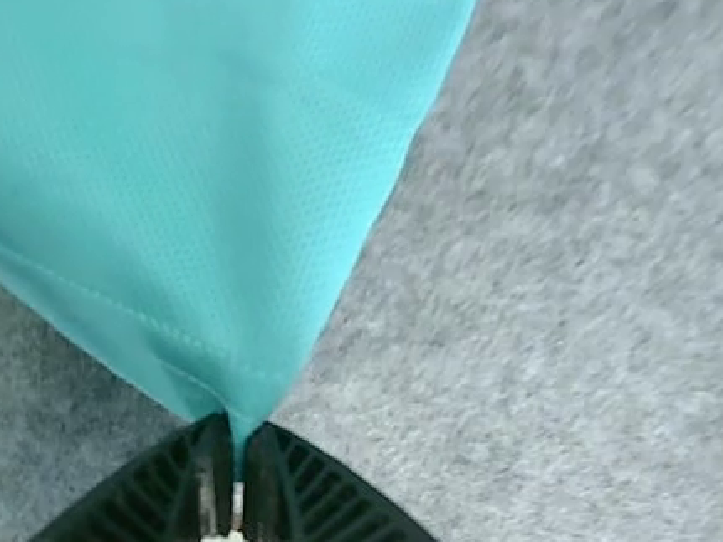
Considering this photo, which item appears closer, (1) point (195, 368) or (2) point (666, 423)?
(1) point (195, 368)

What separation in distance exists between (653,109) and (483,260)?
0.194 ft

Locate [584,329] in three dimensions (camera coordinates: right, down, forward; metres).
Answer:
(0.064, 0.017, 0.222)

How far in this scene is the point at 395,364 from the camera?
0.218 m

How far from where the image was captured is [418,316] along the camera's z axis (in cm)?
21.6

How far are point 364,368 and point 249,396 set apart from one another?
0.083m

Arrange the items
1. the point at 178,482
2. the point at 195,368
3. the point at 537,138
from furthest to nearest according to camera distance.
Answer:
the point at 537,138 > the point at 195,368 > the point at 178,482

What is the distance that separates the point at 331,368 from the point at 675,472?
11.0 centimetres

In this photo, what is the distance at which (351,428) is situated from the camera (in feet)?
0.724

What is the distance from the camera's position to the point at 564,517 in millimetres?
235

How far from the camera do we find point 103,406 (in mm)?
209

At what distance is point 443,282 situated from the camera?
21.5 centimetres

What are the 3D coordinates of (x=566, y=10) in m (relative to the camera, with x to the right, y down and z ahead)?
(0.052, -0.066, 0.202)

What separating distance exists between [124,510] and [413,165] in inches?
5.14

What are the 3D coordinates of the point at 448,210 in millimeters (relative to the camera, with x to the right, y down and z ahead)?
(24, -16, 210)

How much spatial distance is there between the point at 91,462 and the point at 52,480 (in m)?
0.012

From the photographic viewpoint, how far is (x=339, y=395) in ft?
0.715

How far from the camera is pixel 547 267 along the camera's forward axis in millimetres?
217

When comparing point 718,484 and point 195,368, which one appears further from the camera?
point 718,484

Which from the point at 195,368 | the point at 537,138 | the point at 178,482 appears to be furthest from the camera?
the point at 537,138

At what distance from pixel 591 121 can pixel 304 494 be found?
0.465 ft

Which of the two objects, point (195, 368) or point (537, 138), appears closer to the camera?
point (195, 368)

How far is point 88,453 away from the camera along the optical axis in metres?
0.211
